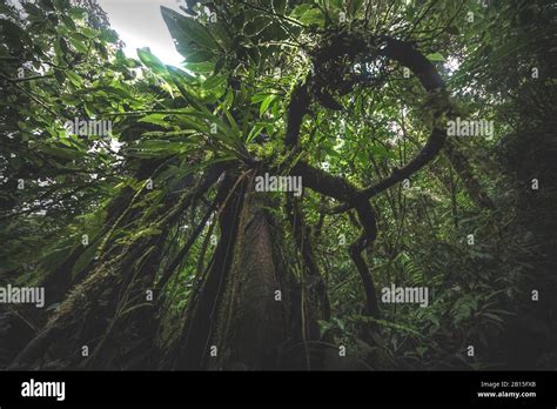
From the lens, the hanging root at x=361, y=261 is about 2.8 metres away.
